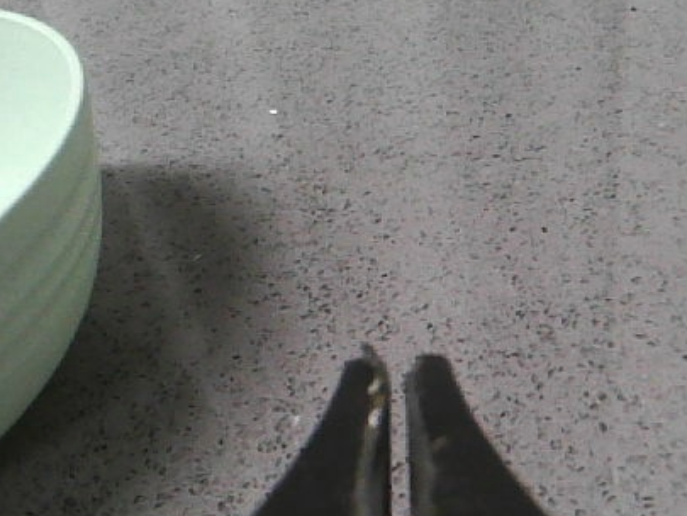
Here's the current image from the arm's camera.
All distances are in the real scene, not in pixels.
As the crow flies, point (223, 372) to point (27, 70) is 12.1 cm.
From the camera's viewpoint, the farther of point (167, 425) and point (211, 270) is point (211, 270).
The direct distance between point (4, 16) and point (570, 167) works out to 21.5 cm.
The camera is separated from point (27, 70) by 28.3 cm.
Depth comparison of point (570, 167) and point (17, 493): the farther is point (570, 167).
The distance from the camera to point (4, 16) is 28.2 cm.
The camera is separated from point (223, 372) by 27.8 cm.
